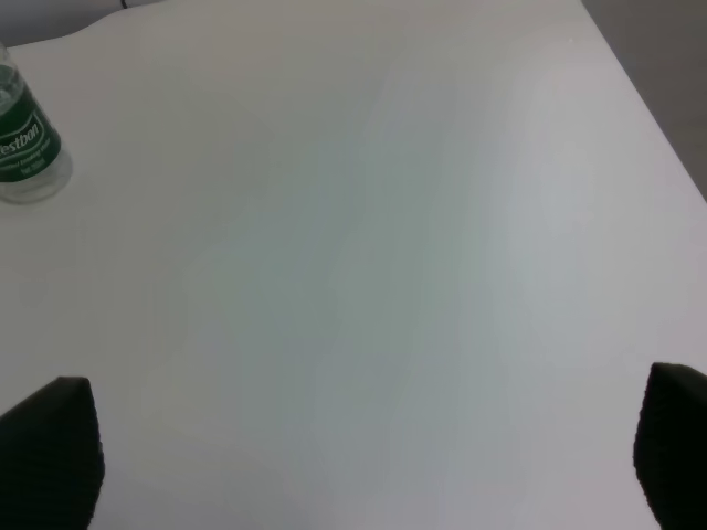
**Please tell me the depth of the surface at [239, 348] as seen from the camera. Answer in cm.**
36.1

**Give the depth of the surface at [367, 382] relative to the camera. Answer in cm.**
35.0

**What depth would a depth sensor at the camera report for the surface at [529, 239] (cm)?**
41.3

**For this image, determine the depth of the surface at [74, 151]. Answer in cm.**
45.0

